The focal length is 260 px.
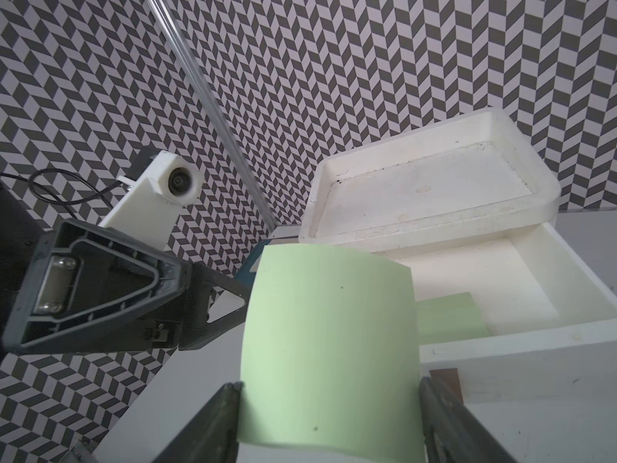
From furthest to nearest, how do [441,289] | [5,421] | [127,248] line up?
[5,421] → [441,289] → [127,248]

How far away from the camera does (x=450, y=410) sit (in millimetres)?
71

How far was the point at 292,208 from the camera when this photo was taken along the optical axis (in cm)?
88.7

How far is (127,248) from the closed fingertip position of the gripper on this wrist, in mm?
128

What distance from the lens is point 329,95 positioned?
2.054 feet

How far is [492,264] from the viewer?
0.928ft

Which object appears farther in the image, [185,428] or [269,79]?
[269,79]

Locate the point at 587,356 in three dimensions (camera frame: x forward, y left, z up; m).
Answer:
(0.171, -0.186, -0.078)

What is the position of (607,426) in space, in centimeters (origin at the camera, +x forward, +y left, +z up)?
(28.3, -33.4, -20.3)

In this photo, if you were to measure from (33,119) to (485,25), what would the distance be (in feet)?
2.665

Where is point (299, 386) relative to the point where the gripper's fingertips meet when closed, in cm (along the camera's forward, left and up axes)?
(-1.2, 0.7, 0.8)

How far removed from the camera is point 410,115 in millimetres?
576

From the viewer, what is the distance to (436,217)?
0.842 ft

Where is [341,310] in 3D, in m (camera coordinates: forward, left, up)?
(0.098, -0.013, -0.028)

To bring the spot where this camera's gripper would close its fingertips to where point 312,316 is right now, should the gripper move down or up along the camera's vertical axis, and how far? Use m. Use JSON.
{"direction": "up", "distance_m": 0.024}

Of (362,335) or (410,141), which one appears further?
(410,141)

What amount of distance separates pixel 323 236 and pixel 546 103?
46.7cm

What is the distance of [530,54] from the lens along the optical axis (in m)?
0.439

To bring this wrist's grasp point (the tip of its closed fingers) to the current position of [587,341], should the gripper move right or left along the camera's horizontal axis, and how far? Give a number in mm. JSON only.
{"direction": "right", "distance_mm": 171}

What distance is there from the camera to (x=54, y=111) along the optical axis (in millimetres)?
499

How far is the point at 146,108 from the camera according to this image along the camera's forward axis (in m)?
0.637

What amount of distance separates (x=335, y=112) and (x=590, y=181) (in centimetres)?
51.6

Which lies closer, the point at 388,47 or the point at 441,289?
the point at 441,289

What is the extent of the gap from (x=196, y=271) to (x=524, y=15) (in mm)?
597

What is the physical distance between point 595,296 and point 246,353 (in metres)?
0.240

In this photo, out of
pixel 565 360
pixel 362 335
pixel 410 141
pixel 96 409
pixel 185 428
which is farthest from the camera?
pixel 96 409

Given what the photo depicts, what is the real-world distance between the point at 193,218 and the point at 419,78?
0.642 meters
